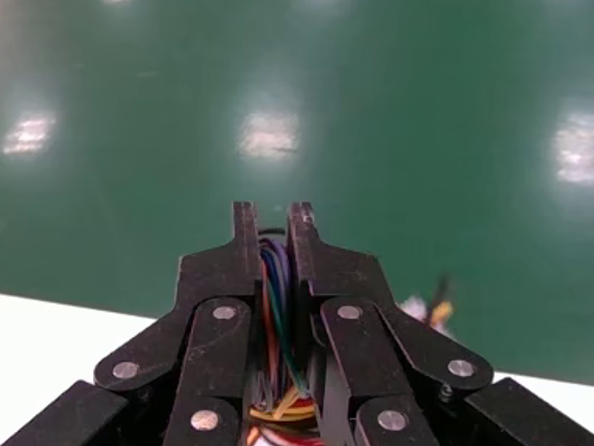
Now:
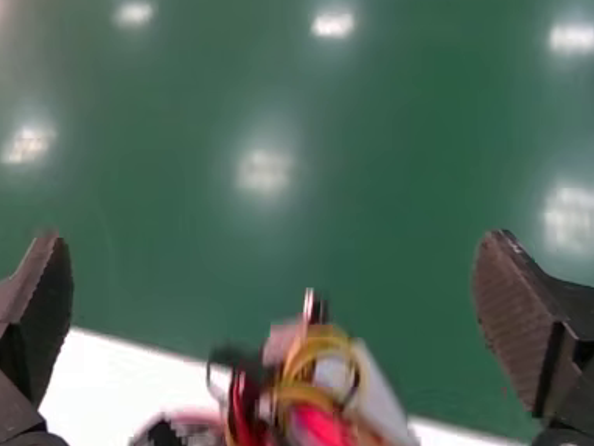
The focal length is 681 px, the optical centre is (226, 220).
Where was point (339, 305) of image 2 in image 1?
hidden
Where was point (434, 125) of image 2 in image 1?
[440, 67]
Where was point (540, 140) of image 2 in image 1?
[555, 71]
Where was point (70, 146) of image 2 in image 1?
[69, 129]
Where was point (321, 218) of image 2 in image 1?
[327, 174]
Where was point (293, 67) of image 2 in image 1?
[286, 23]
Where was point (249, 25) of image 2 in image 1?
out of view
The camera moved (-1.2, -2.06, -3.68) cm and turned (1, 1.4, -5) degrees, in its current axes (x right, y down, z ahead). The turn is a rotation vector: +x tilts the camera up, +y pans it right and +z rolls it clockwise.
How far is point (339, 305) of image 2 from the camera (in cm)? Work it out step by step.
Match in image 1: hidden, so can't triangulate
Depth by eye ≈ 56.4 cm
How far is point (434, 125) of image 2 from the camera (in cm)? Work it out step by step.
Match in image 1: (440, 67)
Lens distortion: small
Corrected for the turn = (440, 67) rotated by (-1, -1.4, 5) degrees = (433, 99)
Disparity in y = 99 − 125 = -26 px
Pixels from centre = 99 − 220 = -121 px
Depth = (focal length × move down − pixels from centre × move ahead) ÷ disparity = (681 × (-2.06) − (-121) × (-3.68)) ÷ (-26) = (-1402.86 − 445.28) ÷ (-26) = -1848.14 ÷ (-26) = 71.1 cm
